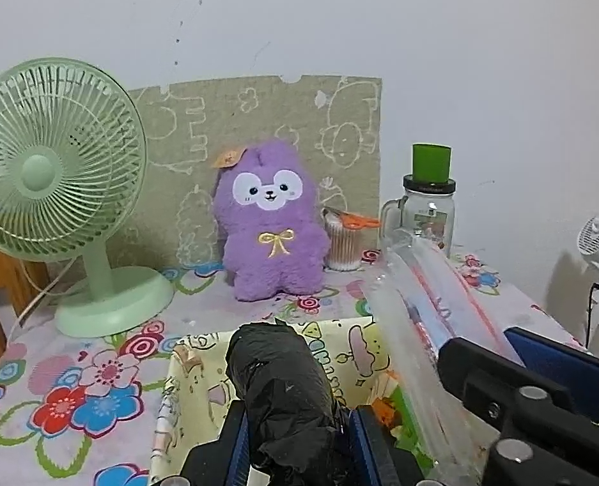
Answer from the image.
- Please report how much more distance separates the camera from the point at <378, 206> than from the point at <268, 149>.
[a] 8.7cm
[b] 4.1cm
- [a]
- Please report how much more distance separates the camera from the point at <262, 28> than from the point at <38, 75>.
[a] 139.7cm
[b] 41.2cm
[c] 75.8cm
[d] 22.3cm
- [d]
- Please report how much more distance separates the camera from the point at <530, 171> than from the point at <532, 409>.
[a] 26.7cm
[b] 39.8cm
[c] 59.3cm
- [c]
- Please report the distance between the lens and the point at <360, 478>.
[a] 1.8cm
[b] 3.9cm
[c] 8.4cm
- [c]
